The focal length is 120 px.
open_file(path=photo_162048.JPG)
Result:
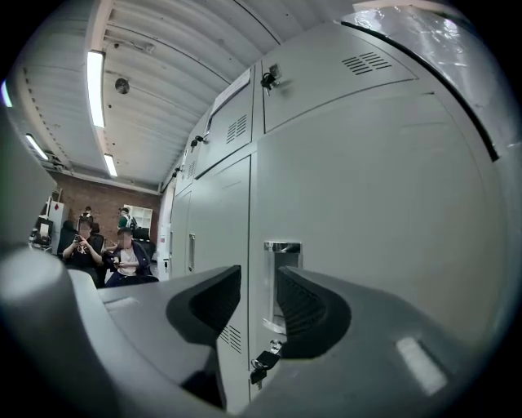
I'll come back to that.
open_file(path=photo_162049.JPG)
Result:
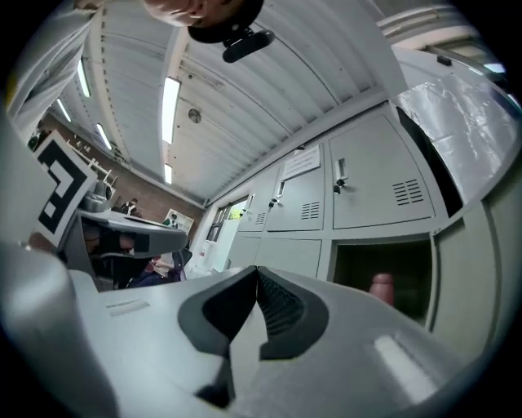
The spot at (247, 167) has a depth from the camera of 2.4m.
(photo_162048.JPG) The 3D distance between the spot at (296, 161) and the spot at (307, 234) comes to 0.1m.
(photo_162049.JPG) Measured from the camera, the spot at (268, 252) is 0.5m away.
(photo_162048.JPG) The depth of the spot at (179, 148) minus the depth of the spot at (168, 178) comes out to -0.9m.
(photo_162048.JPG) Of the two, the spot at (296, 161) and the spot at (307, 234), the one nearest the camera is the spot at (307, 234).
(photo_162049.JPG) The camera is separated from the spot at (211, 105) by 1.4m.
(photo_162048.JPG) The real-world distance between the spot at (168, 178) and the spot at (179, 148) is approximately 1.4m.
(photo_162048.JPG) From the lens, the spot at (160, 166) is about 2.7m away.
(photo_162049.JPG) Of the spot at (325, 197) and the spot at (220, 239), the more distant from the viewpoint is the spot at (220, 239).
